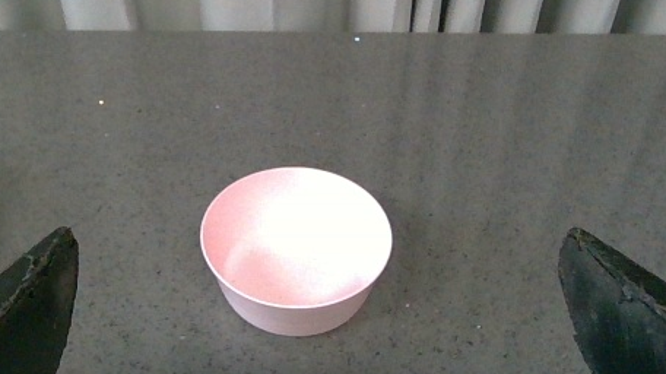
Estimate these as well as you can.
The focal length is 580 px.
<question>To pick up the bowl located at 298,252, how wide is it across?</question>
<answer>0.121 m</answer>
<question>The bowl located at 298,252 is how far from the camera?</question>
<answer>Depth: 0.414 m.</answer>
